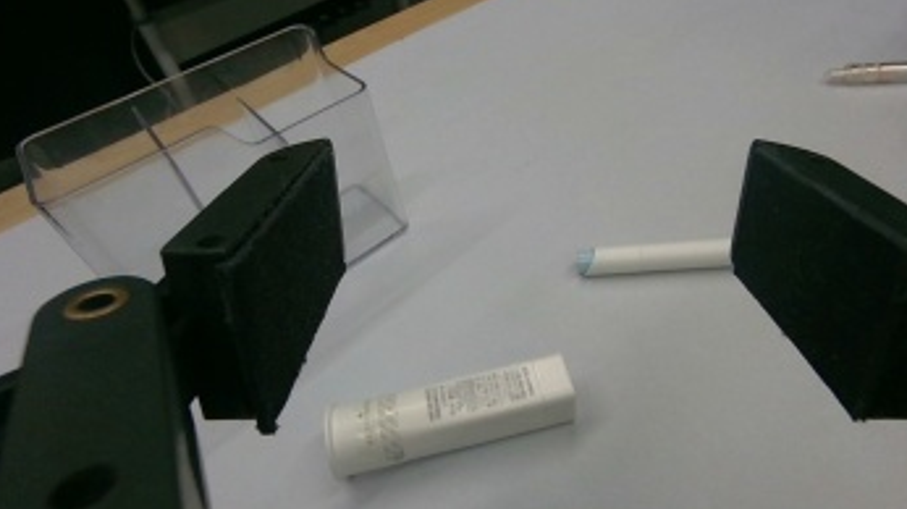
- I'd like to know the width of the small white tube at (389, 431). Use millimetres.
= 22
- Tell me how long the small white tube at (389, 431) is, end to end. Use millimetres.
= 87
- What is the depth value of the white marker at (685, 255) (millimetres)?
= 253
